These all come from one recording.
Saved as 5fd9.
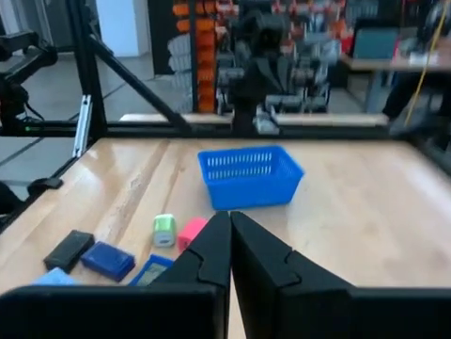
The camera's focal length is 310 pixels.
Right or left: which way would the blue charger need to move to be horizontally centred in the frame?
right
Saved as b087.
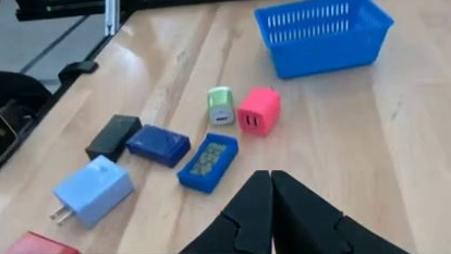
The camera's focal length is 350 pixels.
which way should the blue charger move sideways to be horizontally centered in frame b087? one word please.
right
